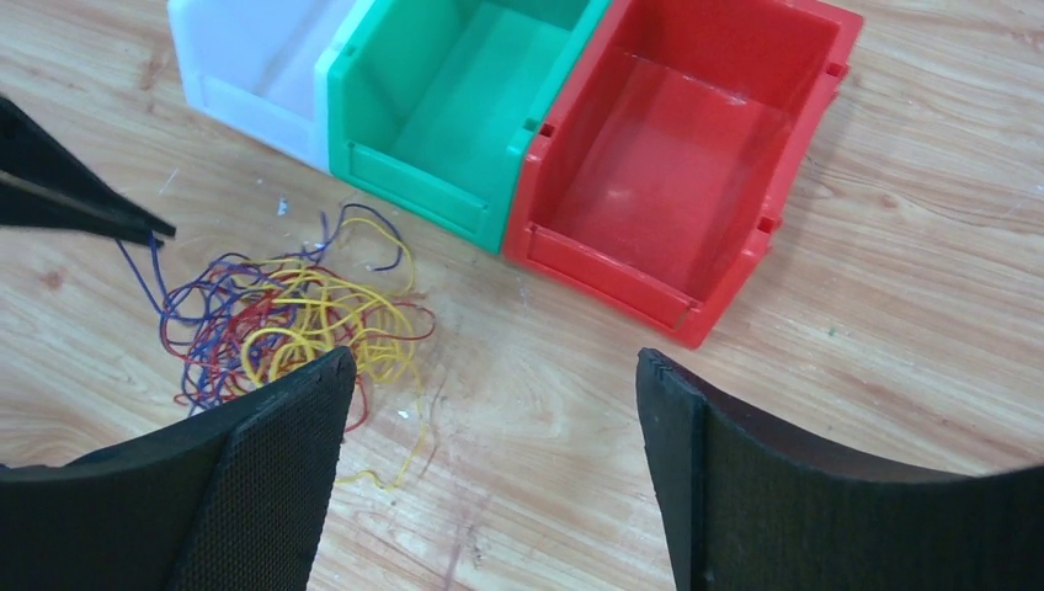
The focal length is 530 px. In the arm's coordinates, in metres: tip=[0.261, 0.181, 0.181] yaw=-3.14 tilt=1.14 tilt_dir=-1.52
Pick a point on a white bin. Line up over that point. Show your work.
White bin: pixel (255, 46)
Spot straight below the gripper: (539, 403)
Offset right in the picture: about -0.196 m
Offset up in the picture: about 0.244 m
Picture right, in the arm's axes = (cos(yaw), sin(yaw)) = (cos(-3.14), sin(-3.14)) = (-1.000, -0.002)
Picture up, in the arm's axes = (-sin(yaw), cos(yaw)) = (0.002, -1.000)
Move = offset right * picture right + offset up * picture up = -0.196 * (-1.000, -0.002) + 0.244 * (0.002, -1.000) = (0.196, -0.244) m
Goal = tip + move = (0.261, 0.181) + (0.196, -0.244) = (0.457, -0.063) m
Distance to move = sqrt(0.196^2 + (-0.244)^2) = 0.313 m
Lined up already (within 0.02 m)? 0.313 >= 0.02, so no
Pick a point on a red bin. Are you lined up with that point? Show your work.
Red bin: pixel (669, 147)
Spot straight below the gripper: (539, 403)
Offset right in the picture: about 0.084 m
Offset up in the picture: about 0.158 m
Picture right, in the arm's axes = (cos(yaw), sin(yaw)) = (cos(-3.14), sin(-3.14)) = (-1.000, -0.002)
Picture up, in the arm's axes = (-sin(yaw), cos(yaw)) = (0.002, -1.000)
Move = offset right * picture right + offset up * picture up = 0.084 * (-1.000, -0.002) + 0.158 * (0.002, -1.000) = (-0.084, -0.158) m
Goal = tip + move = (0.261, 0.181) + (-0.084, -0.158) = (0.177, 0.023) m
Distance to move = sqrt((-0.084)^2 + (-0.158)^2) = 0.179 m
Lined up (within 0.02 m)? 0.179 >= 0.02, so no
